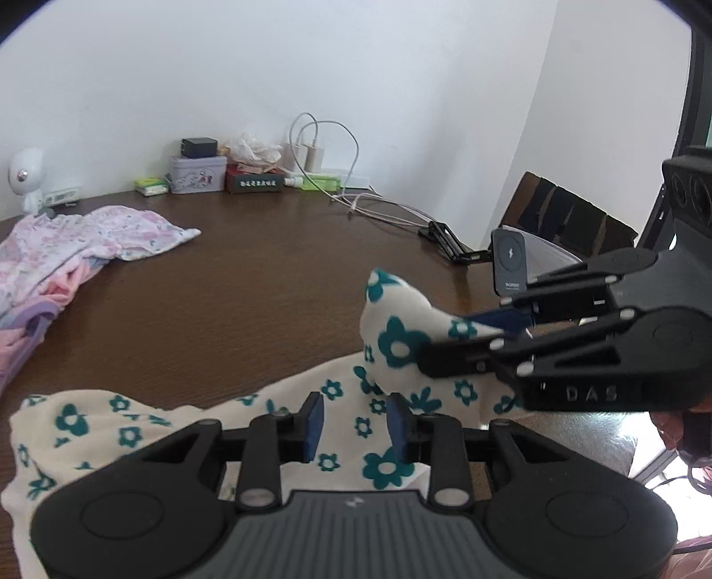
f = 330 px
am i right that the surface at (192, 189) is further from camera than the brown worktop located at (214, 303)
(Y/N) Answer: Y.
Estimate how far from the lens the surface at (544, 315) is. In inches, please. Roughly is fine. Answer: 7
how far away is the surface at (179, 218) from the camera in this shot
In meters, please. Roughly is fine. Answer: 0.42
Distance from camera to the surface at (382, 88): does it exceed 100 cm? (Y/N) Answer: N.
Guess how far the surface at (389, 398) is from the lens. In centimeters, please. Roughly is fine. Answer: 14
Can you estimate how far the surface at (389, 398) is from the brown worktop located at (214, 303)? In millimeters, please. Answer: 218
